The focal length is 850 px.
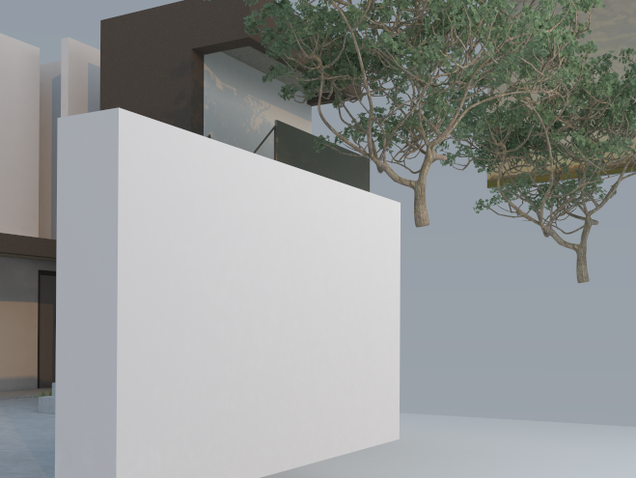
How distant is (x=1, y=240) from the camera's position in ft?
36.7

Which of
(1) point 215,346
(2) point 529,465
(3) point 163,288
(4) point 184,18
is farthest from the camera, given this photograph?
(4) point 184,18

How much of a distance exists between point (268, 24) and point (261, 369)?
757 cm

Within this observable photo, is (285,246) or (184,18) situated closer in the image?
(285,246)

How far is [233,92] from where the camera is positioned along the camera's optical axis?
13.5m

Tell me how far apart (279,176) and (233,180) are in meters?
0.65

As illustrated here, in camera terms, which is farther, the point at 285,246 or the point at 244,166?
the point at 285,246

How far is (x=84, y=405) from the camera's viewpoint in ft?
16.0

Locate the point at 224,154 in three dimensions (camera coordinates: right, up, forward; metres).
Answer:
(-0.64, 0.57, 5.90)

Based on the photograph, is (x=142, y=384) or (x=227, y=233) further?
(x=227, y=233)

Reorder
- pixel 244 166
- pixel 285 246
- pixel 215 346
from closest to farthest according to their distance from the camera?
pixel 215 346
pixel 244 166
pixel 285 246

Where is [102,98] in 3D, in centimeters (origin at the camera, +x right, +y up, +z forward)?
(-333, 215, 1329)

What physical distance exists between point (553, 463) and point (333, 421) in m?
5.12

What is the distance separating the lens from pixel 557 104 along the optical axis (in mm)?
15498

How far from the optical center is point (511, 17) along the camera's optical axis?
33.7 ft

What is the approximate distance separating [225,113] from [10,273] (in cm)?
441

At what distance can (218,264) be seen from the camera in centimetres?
576

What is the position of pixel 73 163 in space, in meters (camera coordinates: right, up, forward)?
(-1.46, 0.45, 5.09)

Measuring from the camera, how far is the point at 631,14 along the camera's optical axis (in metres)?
21.2

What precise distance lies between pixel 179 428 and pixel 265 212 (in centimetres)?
181

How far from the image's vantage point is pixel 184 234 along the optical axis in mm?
5446

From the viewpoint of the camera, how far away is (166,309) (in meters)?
5.23

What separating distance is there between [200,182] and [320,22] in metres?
4.77
